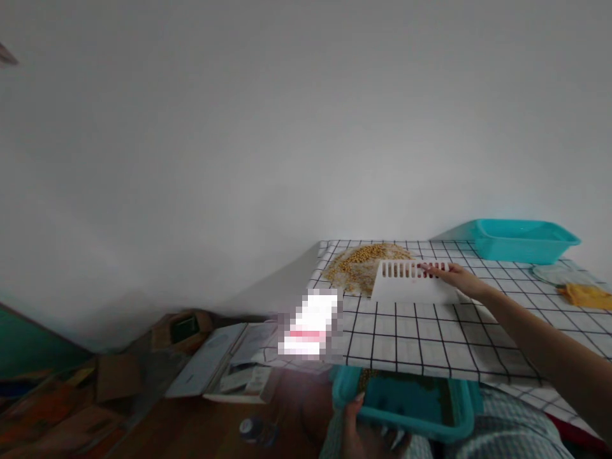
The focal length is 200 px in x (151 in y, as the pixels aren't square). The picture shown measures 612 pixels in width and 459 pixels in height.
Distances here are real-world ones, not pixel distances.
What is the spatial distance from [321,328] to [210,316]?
1140 millimetres

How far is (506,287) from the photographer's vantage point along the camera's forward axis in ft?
1.152

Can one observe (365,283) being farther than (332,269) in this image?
No

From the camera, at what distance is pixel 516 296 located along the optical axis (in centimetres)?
32.5

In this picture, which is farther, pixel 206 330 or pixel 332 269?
pixel 206 330

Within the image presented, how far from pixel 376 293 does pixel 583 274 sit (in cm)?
47.4

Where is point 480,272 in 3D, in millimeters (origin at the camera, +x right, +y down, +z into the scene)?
(421, 139, 406)

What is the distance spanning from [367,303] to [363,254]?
7.34 inches

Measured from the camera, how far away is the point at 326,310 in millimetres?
398

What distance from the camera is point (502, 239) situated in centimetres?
39.8

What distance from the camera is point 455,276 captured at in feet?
1.073

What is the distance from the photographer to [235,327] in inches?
45.24

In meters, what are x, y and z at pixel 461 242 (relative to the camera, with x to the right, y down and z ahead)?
(0.481, 0.055, 0.538)

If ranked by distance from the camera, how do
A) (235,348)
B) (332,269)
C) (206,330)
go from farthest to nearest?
(206,330), (235,348), (332,269)

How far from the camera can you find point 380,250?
543mm

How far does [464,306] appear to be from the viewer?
0.332 metres

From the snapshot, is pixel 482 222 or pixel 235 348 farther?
pixel 235 348

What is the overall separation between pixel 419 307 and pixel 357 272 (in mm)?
168

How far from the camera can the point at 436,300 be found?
0.356 m

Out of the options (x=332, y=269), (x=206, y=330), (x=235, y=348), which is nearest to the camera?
(x=332, y=269)

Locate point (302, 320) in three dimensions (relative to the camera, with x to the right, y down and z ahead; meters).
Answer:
(-0.004, 0.230, 0.396)

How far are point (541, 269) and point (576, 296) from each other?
0.098 m

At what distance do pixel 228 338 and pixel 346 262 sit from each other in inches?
37.32
